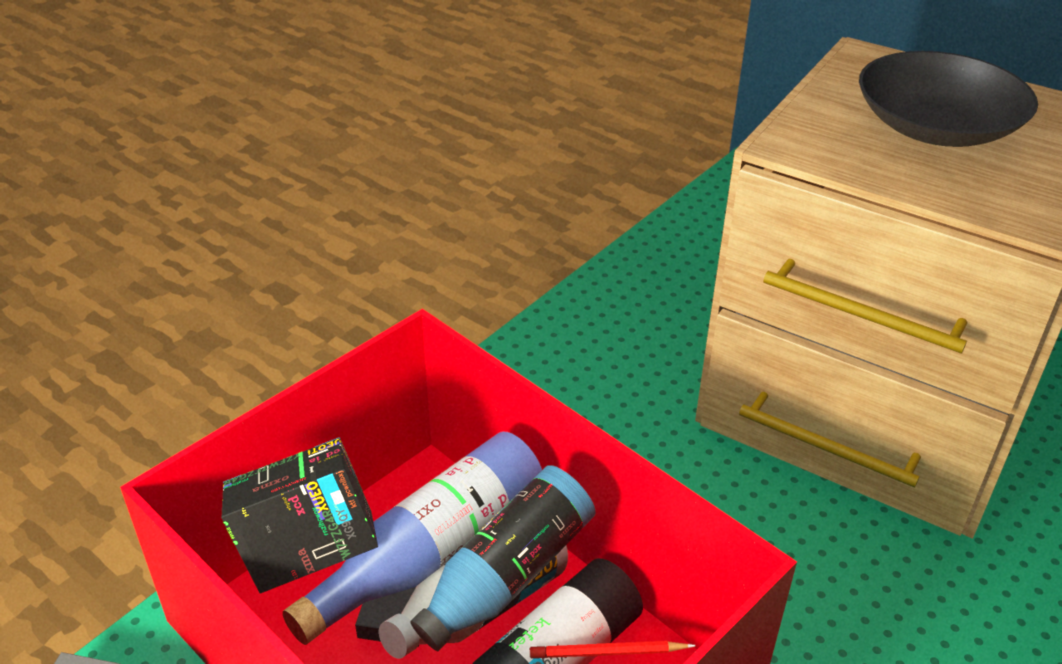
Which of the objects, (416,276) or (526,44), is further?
(526,44)

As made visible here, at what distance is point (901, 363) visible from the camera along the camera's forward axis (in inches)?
36.50

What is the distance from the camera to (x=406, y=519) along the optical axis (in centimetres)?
83.9

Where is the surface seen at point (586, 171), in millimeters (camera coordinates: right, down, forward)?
(132, -385, 2623)

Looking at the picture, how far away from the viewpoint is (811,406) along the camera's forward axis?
1007 mm

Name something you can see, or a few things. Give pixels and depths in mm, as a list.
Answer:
- box (298, 515): 790 mm
- bowl (947, 97): 975 mm

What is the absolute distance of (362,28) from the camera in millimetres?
3210

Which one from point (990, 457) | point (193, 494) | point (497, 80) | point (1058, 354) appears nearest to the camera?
point (193, 494)

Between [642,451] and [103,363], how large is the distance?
53.78 inches

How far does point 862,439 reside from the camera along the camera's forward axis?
1.00m

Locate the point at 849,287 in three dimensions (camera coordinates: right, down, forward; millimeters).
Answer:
(265, -37, 913)

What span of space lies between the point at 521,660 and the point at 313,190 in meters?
1.88

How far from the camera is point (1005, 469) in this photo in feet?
3.52

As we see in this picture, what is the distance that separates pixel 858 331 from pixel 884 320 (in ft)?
0.21

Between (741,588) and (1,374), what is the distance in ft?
5.57

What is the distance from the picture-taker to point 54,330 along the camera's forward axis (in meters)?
2.16

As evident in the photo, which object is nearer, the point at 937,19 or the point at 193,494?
the point at 193,494

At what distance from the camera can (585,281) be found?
1.29 m
